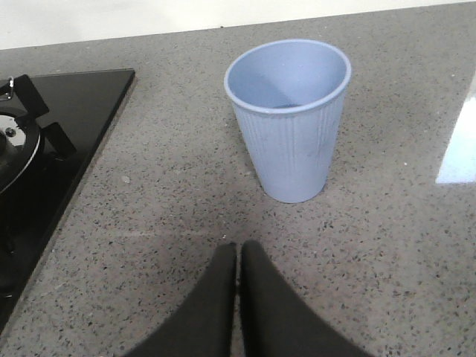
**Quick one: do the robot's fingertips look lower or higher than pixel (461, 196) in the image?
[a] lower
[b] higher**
[a]

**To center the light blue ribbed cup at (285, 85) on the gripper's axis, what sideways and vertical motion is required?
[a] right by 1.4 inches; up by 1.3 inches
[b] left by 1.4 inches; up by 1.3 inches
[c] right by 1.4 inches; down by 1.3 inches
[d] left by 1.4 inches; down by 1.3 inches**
[a]

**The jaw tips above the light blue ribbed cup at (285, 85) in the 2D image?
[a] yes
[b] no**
[b]

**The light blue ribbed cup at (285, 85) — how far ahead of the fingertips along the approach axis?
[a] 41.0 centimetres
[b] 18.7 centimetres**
[b]

